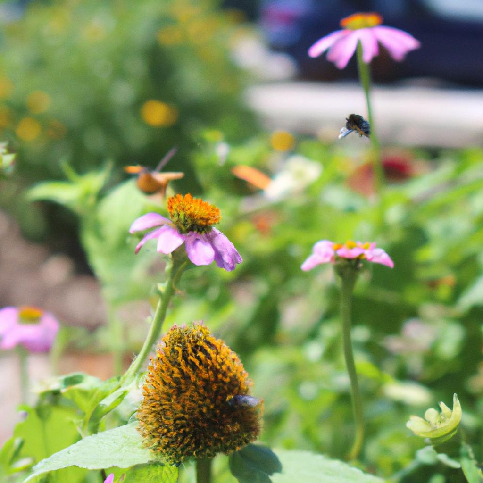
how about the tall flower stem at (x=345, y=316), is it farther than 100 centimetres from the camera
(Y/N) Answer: N
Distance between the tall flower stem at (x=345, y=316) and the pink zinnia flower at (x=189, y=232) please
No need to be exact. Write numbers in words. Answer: nine centimetres
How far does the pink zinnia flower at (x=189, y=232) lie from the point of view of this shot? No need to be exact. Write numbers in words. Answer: thirty-nine centimetres
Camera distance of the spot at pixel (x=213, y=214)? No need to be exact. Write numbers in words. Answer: forty centimetres
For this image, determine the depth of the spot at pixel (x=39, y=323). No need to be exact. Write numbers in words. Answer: fifty-seven centimetres
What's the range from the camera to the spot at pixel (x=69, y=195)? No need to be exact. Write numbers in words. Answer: sixty-one centimetres
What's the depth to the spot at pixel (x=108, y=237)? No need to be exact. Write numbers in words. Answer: fifty-eight centimetres
